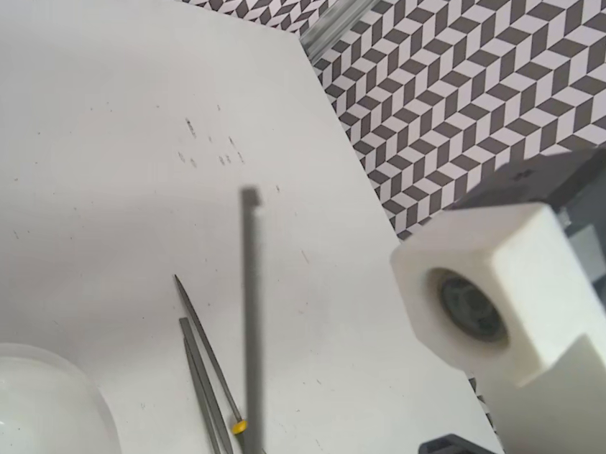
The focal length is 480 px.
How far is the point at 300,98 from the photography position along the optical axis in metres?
0.727

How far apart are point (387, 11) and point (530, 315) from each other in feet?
2.473

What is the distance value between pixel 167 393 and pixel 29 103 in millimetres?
238

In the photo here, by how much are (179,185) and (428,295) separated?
355mm

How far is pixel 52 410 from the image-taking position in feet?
0.820

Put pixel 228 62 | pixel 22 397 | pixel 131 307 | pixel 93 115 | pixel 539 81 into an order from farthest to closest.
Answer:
pixel 539 81 > pixel 228 62 > pixel 93 115 > pixel 131 307 > pixel 22 397

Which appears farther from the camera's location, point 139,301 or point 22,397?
point 139,301

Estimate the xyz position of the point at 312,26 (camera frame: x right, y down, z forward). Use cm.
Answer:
(1.1, -31.4, 82.3)

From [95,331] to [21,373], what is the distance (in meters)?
0.083

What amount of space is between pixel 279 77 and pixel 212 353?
43.8cm

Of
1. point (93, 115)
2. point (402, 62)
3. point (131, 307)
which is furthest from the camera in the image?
point (402, 62)

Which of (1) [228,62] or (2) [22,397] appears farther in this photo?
(1) [228,62]

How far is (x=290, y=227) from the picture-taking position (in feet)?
1.816

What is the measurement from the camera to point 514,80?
0.706m

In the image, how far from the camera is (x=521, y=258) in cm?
10.6

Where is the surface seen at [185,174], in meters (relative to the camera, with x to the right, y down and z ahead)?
(-0.116, -0.047, 0.459)

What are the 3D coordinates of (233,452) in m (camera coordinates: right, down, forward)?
(-0.055, 0.160, 0.362)

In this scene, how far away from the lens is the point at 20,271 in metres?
0.292

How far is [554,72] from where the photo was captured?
2.240ft

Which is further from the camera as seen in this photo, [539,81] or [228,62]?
[539,81]

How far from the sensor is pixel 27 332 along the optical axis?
27.9 centimetres

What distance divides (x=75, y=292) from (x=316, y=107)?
20.66 inches

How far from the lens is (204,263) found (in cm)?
42.5
